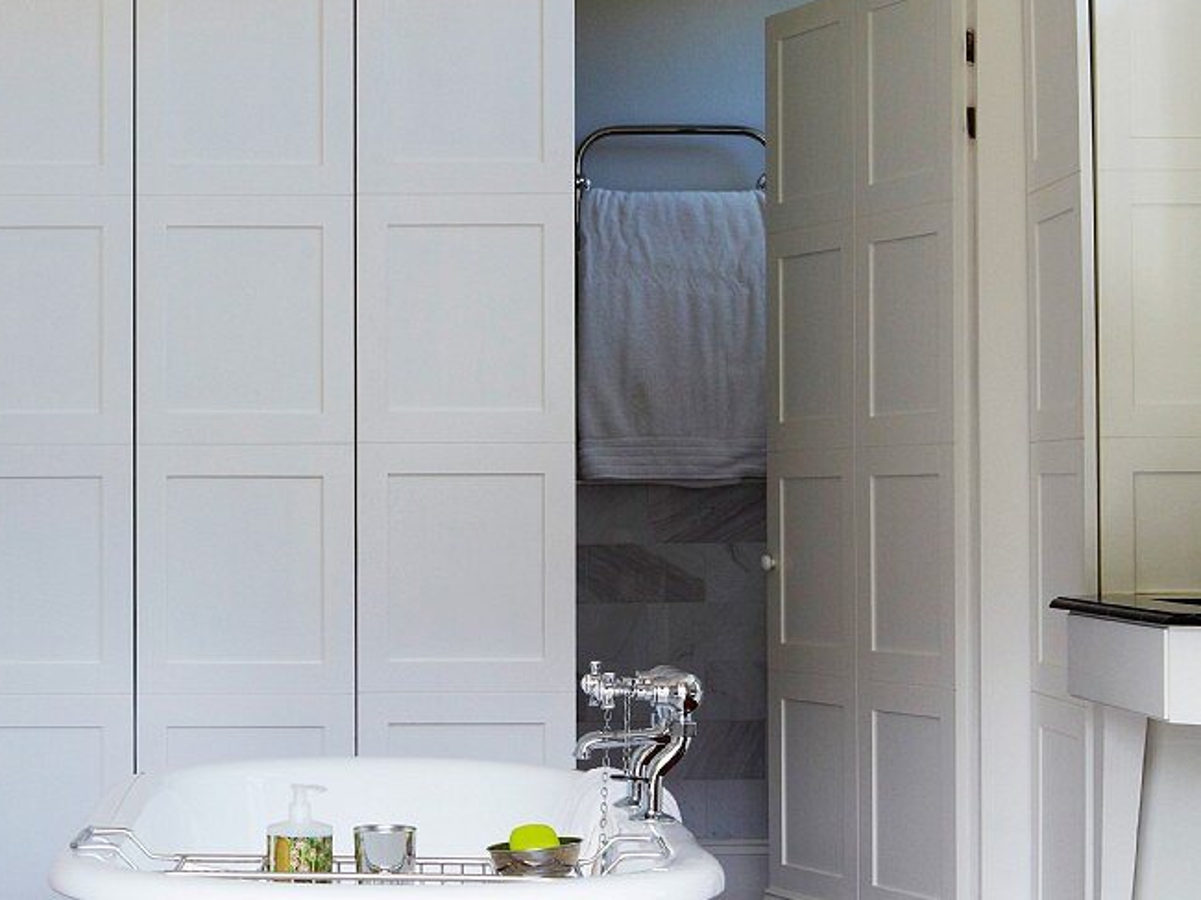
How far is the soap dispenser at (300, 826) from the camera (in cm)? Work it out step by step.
Opposite edges: (298, 785), (298, 876)
True size: about 12.6 cm
Apparent size = 876 - 785 = 91 px
Focal length: about 1940 px
Depth = focal length * true size / apparent size = 1940 * 12.6 / 91 = 268.6 cm
